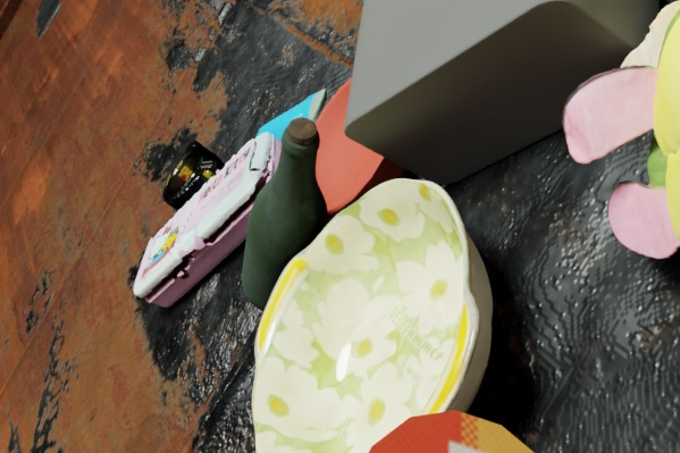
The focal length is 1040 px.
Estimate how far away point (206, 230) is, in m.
0.885
